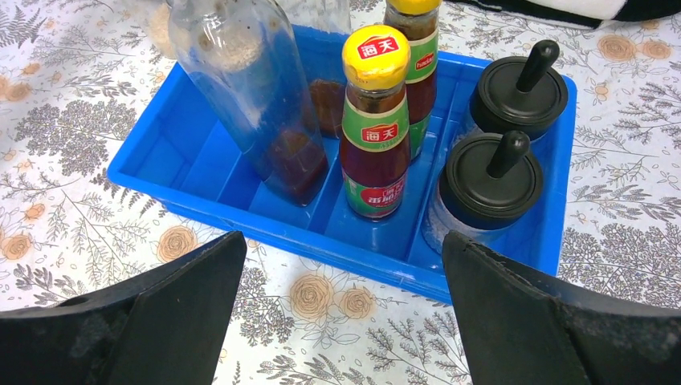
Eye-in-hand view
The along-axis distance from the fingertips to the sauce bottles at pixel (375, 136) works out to 8cm.
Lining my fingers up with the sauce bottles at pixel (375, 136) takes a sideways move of 2cm to the right.
